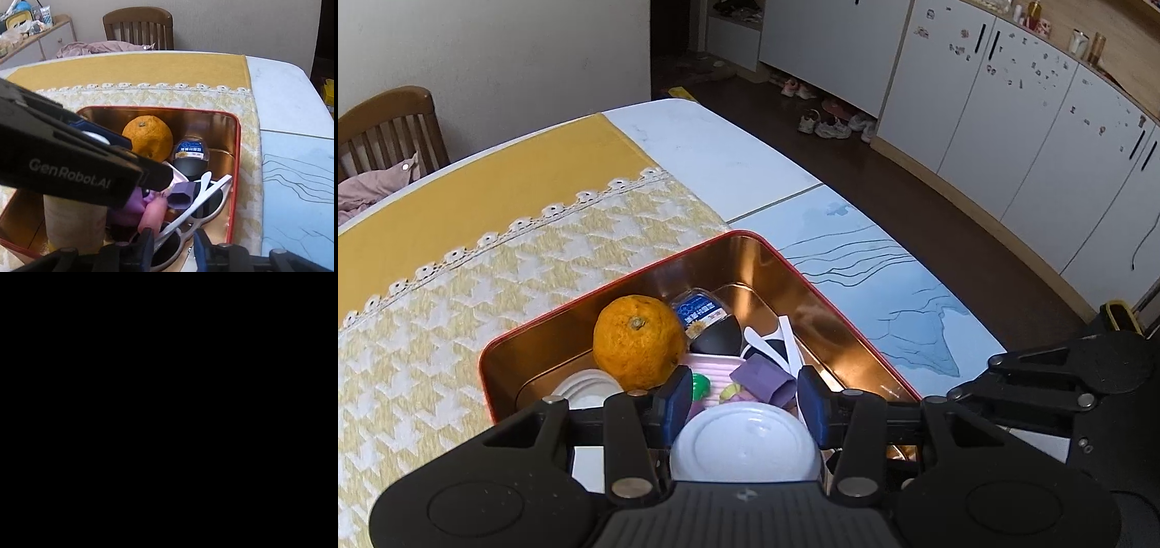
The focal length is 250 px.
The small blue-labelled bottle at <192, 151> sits 261 millimeters from the camera.
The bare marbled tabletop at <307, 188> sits 241 millimeters from the camera.
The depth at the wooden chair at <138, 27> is 1176 millimeters.
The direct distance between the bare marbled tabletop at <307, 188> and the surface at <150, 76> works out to 343 millimeters.
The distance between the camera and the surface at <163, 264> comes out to 179 millimeters.
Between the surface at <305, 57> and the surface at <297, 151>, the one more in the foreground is the surface at <297, 151>.
